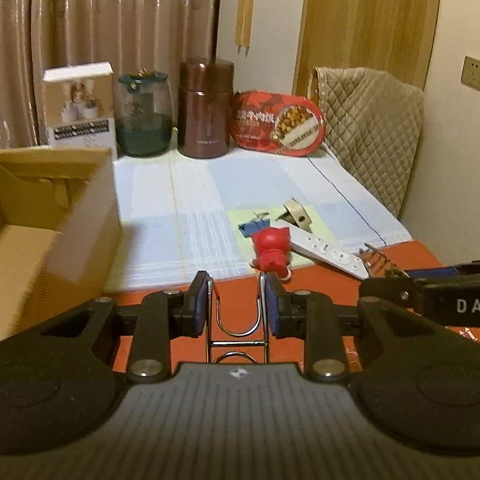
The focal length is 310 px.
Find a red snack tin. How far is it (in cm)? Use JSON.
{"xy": [268, 123], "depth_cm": 64.9}
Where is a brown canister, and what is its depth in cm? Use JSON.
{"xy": [206, 82], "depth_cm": 55.1}
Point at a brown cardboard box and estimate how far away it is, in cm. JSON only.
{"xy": [16, 236], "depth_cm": 37.2}
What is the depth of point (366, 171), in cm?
84.8
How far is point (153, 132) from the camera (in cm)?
58.9
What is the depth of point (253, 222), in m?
0.43
